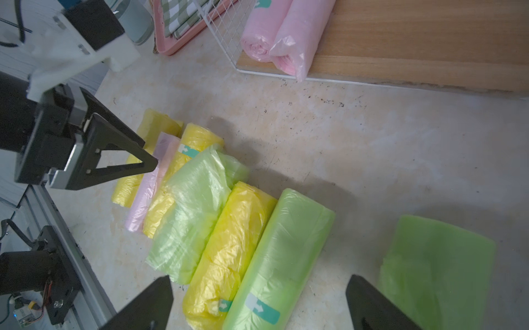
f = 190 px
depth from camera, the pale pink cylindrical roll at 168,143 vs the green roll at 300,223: farther
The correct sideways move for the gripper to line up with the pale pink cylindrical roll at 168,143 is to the left.
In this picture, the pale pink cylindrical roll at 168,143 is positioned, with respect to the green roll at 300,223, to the left.
